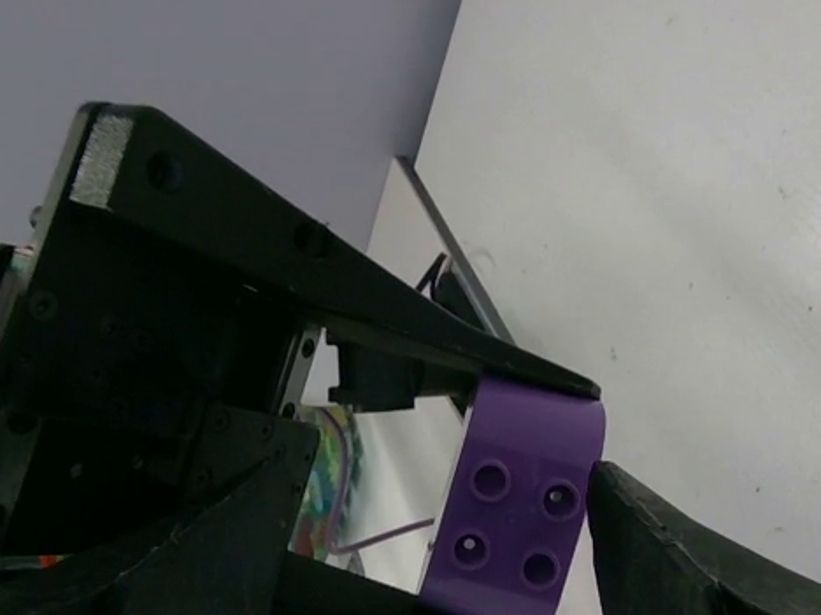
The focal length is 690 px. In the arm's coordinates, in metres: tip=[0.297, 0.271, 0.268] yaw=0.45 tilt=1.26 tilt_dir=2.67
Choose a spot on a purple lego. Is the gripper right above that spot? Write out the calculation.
Purple lego: at (502, 552)
Where the gripper would land: (544, 461)
Offset right in the picture ≈ 0.003 m
Offset up in the picture ≈ -0.019 m
Picture right, in the arm's axes = (cos(yaw), sin(yaw)) = (cos(0.45), sin(0.45)) = (0.900, 0.435)
Picture up, in the arm's axes = (-sin(yaw), cos(yaw)) = (-0.435, 0.900)
Move = offset right · picture right + offset up · picture up = 0.003 · (0.900, 0.435) + (-0.019) · (-0.435, 0.900) = (0.011, -0.016) m
New position = tip + move = (0.297, 0.271) + (0.011, -0.016) = (0.308, 0.255) m
Distance to move = √(0.011² + (-0.016)²) = 0.019 m
Lined up (within 0.02 m)? 0.019 < 0.02, so yes
